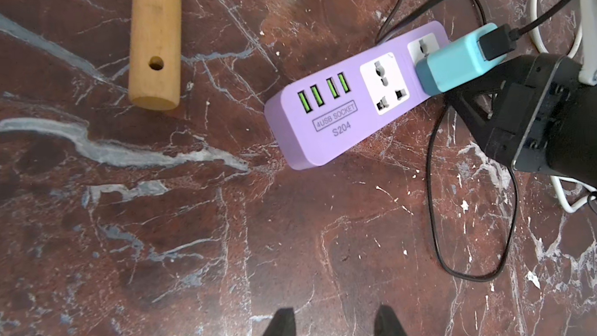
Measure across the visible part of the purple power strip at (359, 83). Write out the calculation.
Actual span ≈ 4.8 cm
Edge pixels: (348, 59), (380, 128)
Span in pixels = √((380 − 348)² + (128 − 59)²) = 76 px
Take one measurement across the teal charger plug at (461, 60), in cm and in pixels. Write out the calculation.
Actual span ≈ 2.5 cm
Edge pixels: (452, 42), (471, 79)
Span in pixels = √((471 − 452)² + (79 − 42)²) = 42 px
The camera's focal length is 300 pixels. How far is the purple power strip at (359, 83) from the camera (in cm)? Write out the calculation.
Depth = focal length × actual span / span in pixels = 300 × 4.8 / 76 = 18.9 cm
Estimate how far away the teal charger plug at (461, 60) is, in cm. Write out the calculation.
Depth = focal length × actual span / span in pixels = 300 × 2.5 / 42 = 17.9 cm
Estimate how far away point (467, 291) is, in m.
0.272
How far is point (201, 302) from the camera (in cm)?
16.7
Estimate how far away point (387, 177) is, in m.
0.240
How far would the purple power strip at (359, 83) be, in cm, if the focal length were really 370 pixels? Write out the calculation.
Depth = focal length × actual span / span in pixels = 370 × 4.8 / 76 = 23.4 cm
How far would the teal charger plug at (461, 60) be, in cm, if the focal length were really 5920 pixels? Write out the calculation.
Depth = focal length × actual span / span in pixels = 5920 × 2.5 / 42 = 352.4 cm
